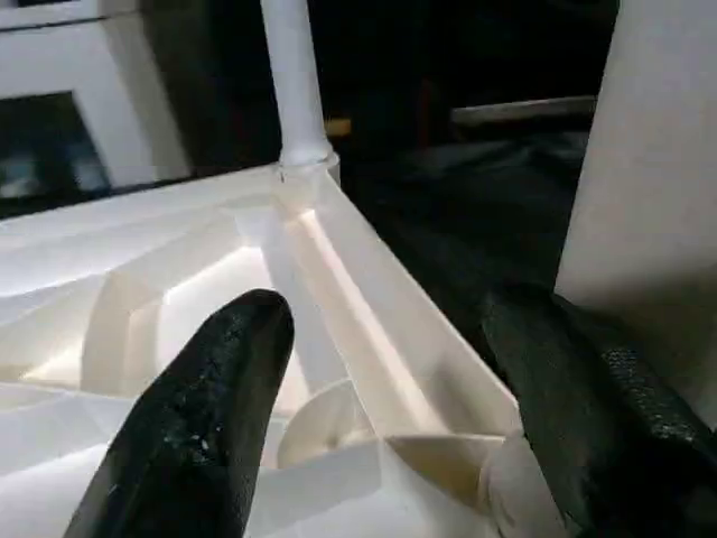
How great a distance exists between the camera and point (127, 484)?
0.196 ft

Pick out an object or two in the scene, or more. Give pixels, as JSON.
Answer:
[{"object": "corner socket", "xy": [325, 432]}]
